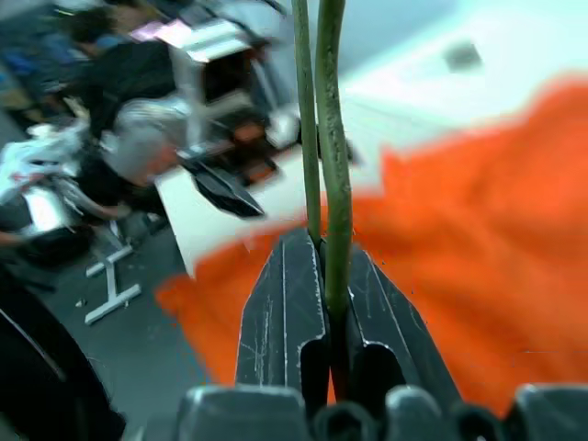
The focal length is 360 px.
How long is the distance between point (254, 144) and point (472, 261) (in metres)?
0.17

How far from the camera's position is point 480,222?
260mm

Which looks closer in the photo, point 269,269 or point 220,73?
point 269,269

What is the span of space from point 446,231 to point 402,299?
0.22m

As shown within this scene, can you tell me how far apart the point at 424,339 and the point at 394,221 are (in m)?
0.24

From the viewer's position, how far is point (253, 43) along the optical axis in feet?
0.80

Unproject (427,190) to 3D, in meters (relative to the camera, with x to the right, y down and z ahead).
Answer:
(0.120, -0.025, 0.314)

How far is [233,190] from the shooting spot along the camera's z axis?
0.842 ft

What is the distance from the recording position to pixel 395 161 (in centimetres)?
38.2

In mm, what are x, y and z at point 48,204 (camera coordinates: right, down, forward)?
(-236, -15, 352)

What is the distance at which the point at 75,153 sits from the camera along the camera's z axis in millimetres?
353

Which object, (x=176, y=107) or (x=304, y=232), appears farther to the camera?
(x=176, y=107)

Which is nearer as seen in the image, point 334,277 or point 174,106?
point 334,277

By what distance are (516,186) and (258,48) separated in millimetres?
217

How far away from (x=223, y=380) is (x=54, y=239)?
224 mm

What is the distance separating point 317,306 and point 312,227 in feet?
0.09

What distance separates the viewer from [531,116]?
345mm

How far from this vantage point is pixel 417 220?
0.29 meters

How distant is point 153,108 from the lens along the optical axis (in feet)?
0.97

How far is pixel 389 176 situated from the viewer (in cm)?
36.0

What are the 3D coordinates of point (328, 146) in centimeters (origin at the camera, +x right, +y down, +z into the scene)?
(0.7, -1.2, 6.1)
